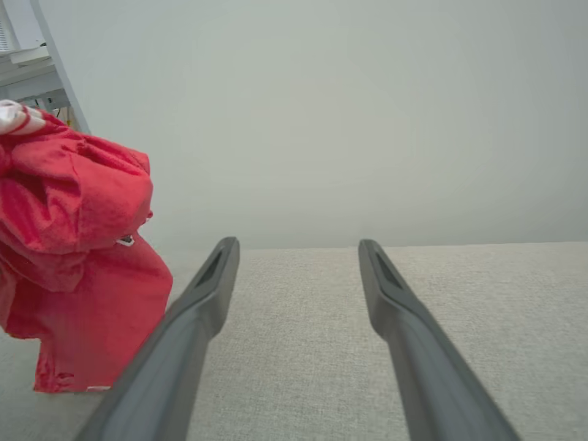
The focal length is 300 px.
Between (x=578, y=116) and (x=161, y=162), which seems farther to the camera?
(x=161, y=162)

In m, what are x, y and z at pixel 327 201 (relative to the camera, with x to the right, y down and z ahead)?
(0.067, -0.038, 0.603)

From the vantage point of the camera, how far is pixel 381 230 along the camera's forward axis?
59.8cm

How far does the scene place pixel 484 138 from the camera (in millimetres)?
476

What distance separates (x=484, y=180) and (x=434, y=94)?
168 mm

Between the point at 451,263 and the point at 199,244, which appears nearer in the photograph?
the point at 451,263

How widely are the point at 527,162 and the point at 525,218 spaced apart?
3.98 inches

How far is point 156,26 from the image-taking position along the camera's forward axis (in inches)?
21.21

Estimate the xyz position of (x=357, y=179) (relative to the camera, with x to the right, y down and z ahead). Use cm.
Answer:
(11.8, -7.7, 56.6)

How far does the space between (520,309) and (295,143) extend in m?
0.423

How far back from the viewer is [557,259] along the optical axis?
1.086ft

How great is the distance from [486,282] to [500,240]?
0.945ft

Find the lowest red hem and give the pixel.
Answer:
(68, 382)

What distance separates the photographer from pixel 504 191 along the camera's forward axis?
0.503 metres

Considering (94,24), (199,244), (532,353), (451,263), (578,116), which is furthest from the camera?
(199,244)

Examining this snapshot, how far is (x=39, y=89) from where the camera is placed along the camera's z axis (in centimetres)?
83.1

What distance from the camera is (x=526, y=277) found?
1.022 feet

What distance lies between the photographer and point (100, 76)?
0.620 m
